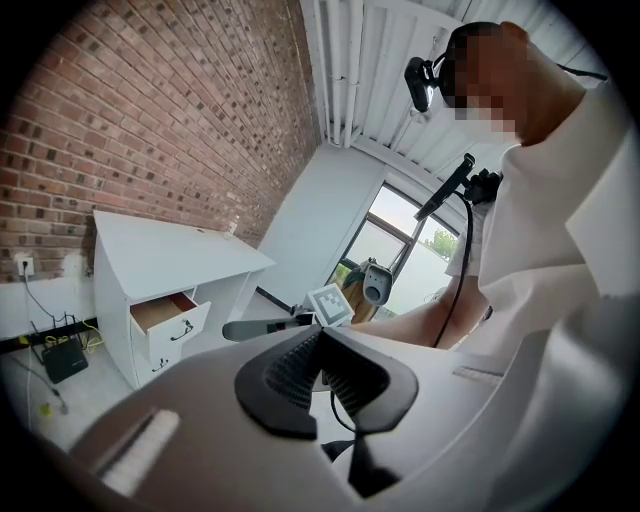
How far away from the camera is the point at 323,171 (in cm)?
219.4

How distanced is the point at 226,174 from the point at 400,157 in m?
2.400

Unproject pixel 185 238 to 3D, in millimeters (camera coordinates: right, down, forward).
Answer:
(-813, -88, 725)

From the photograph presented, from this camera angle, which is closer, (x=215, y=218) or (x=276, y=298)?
(x=215, y=218)

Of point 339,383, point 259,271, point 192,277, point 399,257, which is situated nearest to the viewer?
point 339,383

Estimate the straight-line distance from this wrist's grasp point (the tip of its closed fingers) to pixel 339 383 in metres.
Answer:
0.045

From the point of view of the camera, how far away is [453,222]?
7.396 feet

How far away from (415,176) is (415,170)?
4.01 inches

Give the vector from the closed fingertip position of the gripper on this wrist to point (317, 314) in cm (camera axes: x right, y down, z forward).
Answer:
(-1.3, 3.5, 9.7)

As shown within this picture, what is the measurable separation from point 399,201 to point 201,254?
9.596ft

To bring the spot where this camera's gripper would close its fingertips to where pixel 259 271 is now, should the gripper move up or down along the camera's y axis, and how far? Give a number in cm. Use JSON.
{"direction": "down", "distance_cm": 12.1}

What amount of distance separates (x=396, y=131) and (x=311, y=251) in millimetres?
2119

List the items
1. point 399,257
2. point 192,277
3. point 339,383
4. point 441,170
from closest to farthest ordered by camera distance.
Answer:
point 339,383 → point 192,277 → point 441,170 → point 399,257

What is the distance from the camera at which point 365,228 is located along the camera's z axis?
8.327ft

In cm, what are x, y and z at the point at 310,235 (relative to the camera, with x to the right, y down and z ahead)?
(-15.7, -26.4, 223.1)

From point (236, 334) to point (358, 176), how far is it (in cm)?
248.3

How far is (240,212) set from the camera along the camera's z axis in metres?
1.456

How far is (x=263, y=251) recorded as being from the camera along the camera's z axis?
2.280 meters

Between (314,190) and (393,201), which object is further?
(393,201)

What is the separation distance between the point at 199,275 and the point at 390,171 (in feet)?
8.775

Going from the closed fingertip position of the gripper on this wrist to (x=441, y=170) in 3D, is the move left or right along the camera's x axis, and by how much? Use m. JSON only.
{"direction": "right", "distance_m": 1.767}

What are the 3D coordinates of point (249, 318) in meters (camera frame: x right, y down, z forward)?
(-0.838, 0.768, 1.591)

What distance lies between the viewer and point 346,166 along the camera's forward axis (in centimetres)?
217.2

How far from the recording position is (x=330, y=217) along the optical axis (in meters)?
2.208

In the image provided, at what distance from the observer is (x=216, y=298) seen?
3.671ft

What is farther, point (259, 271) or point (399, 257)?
point (399, 257)

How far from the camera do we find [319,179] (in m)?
2.200
